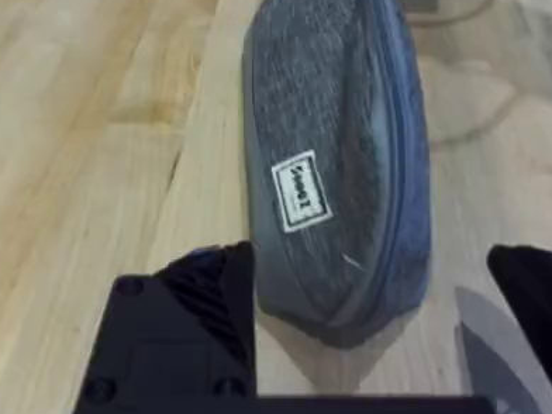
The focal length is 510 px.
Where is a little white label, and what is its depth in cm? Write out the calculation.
Location: (306, 210)
Endpoints: (289, 159), (309, 225)
Apparent size = √((309 − 289)² + (225 − 159)²) = 69 px
True size ≈ 2.9 cm
Distance from the camera = focal length × true size ÷ apparent size = 510 × 2.9 ÷ 69 = 21.4 cm
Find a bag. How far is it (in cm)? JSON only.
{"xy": [337, 157], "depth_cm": 19.1}
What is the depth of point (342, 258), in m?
0.187
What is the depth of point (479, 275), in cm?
24.3
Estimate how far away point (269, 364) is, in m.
0.215
